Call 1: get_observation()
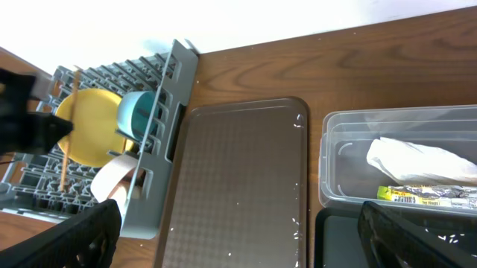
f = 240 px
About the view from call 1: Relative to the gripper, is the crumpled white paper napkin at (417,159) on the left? nope
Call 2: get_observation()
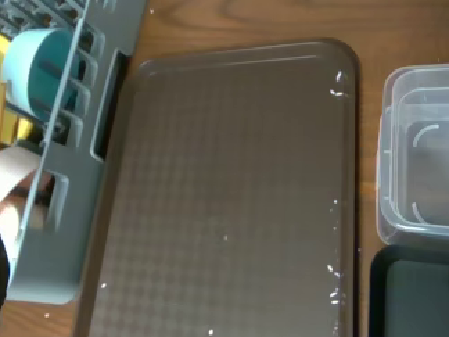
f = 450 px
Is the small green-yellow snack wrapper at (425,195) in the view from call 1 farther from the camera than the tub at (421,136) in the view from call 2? nope
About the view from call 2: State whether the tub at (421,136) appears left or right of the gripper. right
